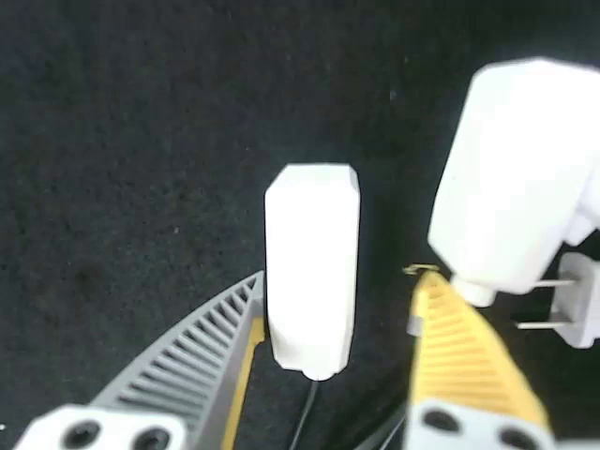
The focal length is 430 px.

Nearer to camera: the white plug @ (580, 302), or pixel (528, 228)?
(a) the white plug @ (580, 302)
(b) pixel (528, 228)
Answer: (b)
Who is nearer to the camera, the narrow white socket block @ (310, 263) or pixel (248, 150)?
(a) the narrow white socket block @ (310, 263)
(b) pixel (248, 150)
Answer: (a)
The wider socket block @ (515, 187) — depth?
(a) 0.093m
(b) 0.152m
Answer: (a)
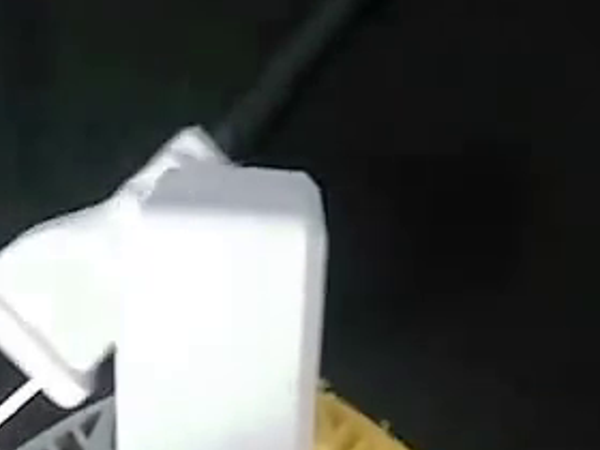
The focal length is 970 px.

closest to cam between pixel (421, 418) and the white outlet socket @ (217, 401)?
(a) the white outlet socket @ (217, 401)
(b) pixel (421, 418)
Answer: (a)
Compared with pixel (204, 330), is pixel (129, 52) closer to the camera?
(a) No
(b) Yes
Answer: (a)
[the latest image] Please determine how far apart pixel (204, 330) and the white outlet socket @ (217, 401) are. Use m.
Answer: 0.008m.
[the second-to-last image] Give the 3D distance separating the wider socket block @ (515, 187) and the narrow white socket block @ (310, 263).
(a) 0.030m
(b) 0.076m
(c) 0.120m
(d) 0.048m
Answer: (d)
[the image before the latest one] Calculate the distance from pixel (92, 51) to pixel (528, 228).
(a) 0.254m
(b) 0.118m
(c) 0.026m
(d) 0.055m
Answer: (b)
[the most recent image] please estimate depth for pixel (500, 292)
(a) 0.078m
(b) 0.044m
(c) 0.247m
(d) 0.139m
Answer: (d)
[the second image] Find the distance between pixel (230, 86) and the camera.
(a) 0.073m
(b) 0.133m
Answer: (b)
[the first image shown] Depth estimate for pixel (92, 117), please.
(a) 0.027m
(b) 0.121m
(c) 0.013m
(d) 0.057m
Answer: (b)
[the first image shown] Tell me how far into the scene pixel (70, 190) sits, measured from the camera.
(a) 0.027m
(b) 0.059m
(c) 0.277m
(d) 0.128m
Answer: (d)
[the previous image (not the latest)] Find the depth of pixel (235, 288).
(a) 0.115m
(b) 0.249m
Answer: (a)
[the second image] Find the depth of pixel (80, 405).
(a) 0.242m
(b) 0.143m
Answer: (b)
